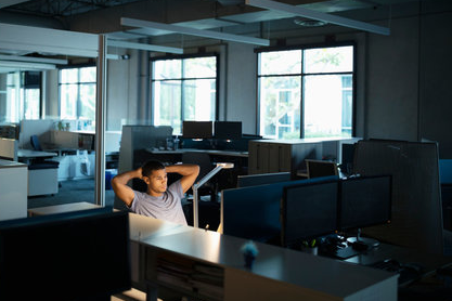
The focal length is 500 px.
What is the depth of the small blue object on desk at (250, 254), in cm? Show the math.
Edges: (245, 242), (251, 268)
Real size ≈ 10.4 cm
Size in pixels = √((251 − 245)² + (268 − 242)²) = 27 px
Distance from the camera = focal length × real size ÷ size in pixels = 500 × 10.4 ÷ 27 = 192.6 cm
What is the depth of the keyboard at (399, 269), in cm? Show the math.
Edges: (369, 264), (419, 277)
Real size ≈ 28.9 cm
Size in pixels = √((419 − 369)² + (277 − 264)²) = 52 px
Distance from the camera = focal length × real size ÷ size in pixels = 500 × 28.9 ÷ 52 = 277.9 cm
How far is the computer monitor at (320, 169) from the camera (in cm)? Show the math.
Edges: (306, 169), (338, 166)
Real size ≈ 36.6 cm
Size in pixels = √((338 − 306)² + (169 − 166)²) = 32 px
Distance from the camera = focal length × real size ÷ size in pixels = 500 × 36.6 ÷ 32 = 571.9 cm
